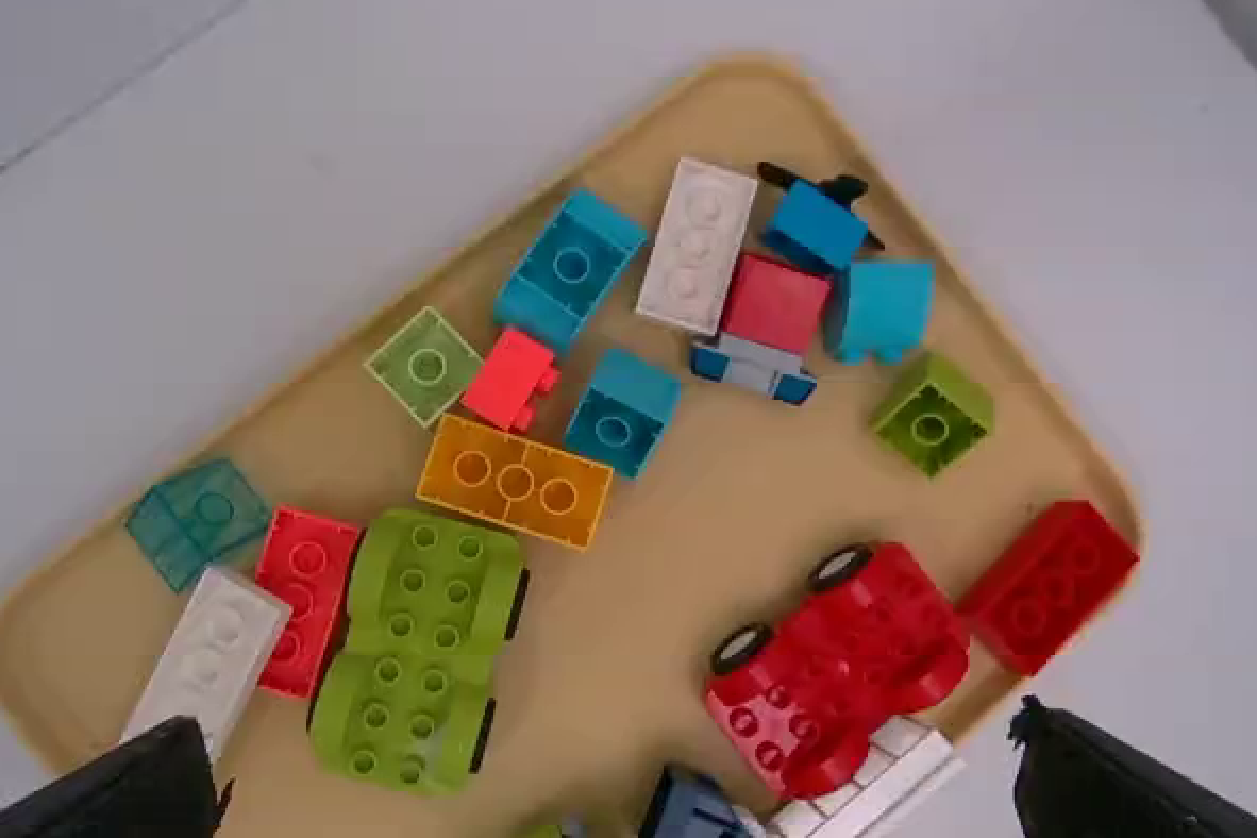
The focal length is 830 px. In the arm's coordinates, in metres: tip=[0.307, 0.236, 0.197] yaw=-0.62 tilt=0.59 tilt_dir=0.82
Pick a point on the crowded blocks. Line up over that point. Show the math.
Crowded blocks: at (515, 483)
Spot straight below the gripper: (566, 624)
Gap right in the picture: about -0.019 m
Gap up in the picture: about 0.052 m
Picture right, in the arm's axes = (cos(yaw), sin(yaw)) = (cos(-0.62), sin(-0.62)) = (0.814, -0.581)
Picture up, in the arm's axes = (-sin(yaw), cos(yaw)) = (0.581, 0.814)
Move = gap right * picture right + gap up * picture up = -0.019 * (0.814, -0.581) + 0.052 * (0.581, 0.814) = (0.015, 0.053) m
Goal = tip + move = (0.307, 0.236) + (0.015, 0.053) = (0.322, 0.289) m
Distance to move = sqrt(0.015^2 + 0.053^2) = 0.055 m
Lined up before the move (within 0.02 m)? 0.055 >= 0.02, so no
